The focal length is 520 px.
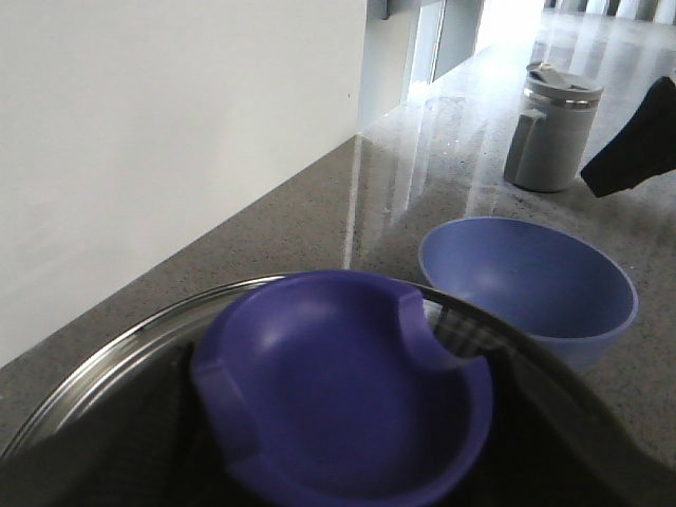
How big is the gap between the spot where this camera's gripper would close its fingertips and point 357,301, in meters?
0.019

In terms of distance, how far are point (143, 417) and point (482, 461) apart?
6.4 cm

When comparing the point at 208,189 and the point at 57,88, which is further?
the point at 208,189

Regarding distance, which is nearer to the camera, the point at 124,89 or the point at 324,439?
the point at 324,439

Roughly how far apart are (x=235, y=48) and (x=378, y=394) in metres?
0.415

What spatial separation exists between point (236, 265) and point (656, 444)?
336 millimetres

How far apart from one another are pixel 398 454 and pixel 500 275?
369 mm

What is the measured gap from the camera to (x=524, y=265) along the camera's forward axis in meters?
0.437

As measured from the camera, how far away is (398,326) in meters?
0.118

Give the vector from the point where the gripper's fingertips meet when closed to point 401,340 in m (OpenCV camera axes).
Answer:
(0.015, -0.009, 0.000)

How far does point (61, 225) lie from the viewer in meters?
0.355

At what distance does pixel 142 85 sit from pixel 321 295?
1.033ft

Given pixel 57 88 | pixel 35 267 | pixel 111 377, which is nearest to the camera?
pixel 111 377

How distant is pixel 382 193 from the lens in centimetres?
60.7

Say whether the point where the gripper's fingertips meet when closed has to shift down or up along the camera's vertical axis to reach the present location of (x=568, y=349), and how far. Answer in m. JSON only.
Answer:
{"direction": "down", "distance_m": 0.039}

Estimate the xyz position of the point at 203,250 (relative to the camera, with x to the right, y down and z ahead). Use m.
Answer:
(-0.124, 0.017, 0.479)

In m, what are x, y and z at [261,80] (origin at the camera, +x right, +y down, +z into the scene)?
(-0.076, -0.149, 0.513)

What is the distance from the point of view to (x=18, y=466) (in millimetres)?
66

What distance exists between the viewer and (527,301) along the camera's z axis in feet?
1.406

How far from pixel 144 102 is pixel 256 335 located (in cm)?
32.2

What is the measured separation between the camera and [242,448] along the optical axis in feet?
0.302

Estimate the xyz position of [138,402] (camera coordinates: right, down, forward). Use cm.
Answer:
(-3.4, 2.9, 8.9)

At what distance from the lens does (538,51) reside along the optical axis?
1.353 metres

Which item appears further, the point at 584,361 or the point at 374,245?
the point at 374,245

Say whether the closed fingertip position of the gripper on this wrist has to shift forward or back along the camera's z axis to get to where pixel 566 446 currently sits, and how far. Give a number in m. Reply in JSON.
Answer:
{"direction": "back", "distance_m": 0.036}

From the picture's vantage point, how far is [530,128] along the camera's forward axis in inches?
23.28

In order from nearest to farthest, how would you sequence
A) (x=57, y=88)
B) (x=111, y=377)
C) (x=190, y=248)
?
(x=111, y=377)
(x=57, y=88)
(x=190, y=248)
